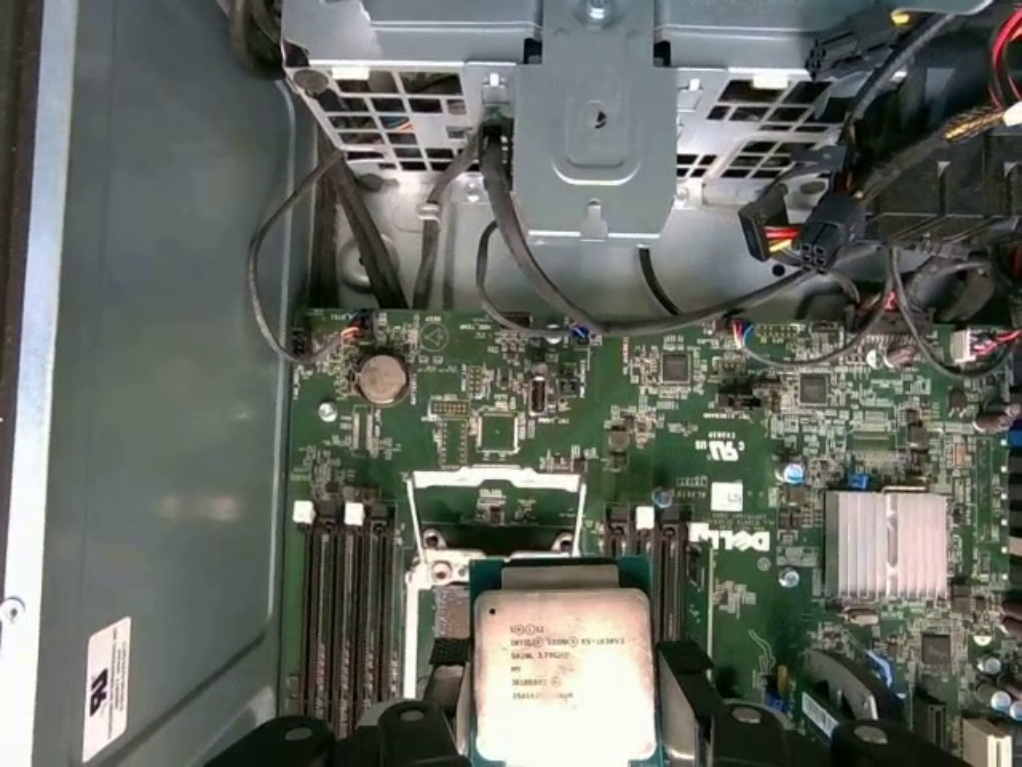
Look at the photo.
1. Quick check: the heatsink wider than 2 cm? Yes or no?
Yes.
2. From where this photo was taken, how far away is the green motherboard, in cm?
Approx. 26 cm.
